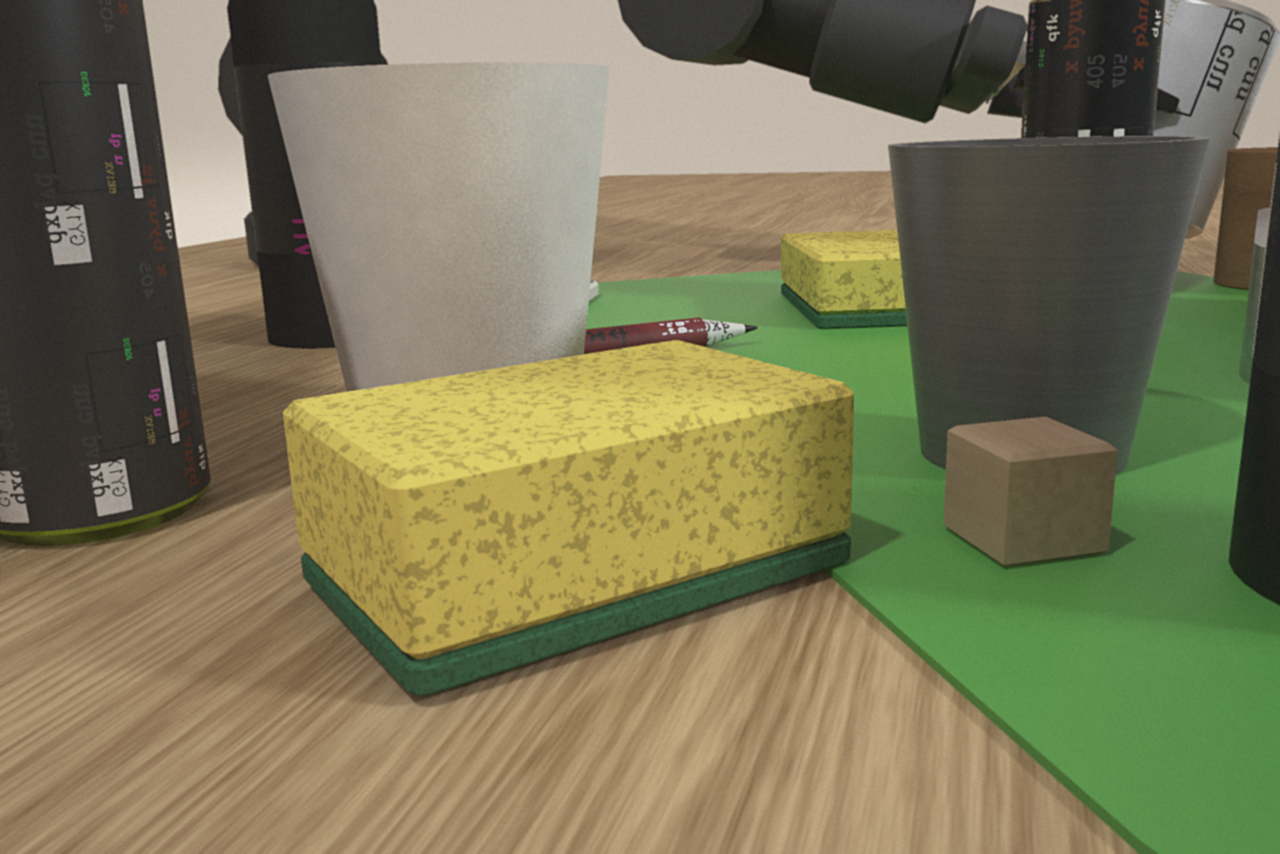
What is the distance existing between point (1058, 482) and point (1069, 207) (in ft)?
0.21

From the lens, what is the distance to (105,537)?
250 mm

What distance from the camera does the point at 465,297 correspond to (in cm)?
28.0

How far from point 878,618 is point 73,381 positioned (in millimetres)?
175

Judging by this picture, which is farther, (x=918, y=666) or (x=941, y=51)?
(x=941, y=51)

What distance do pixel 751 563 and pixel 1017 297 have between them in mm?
93

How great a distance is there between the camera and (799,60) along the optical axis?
59.3 cm

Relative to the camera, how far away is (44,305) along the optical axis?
231 millimetres

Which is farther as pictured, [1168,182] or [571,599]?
[1168,182]

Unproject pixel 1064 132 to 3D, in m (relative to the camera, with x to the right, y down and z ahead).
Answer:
(0.175, -0.122, 0.452)

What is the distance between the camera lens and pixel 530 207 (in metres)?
0.28

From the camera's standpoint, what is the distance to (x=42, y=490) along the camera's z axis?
0.787 feet

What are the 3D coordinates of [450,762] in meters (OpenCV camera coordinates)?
(-0.027, 0.048, 0.158)

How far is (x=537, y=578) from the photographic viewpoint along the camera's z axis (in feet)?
0.59

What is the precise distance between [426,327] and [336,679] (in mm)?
120

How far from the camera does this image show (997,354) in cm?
25.3

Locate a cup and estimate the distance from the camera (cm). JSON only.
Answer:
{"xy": [448, 210], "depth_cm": 27.0}

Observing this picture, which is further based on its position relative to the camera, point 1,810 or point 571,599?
point 571,599
